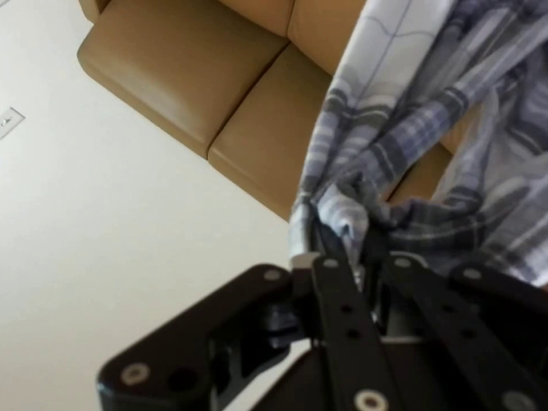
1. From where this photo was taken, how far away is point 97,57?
around 4.8 ft
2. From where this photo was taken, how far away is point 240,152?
around 4.7 ft
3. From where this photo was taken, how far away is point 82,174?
around 4.8 ft
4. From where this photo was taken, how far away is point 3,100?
around 4.9 ft
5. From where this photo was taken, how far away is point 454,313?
around 0.3 ft
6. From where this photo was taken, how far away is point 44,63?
around 5.0 ft
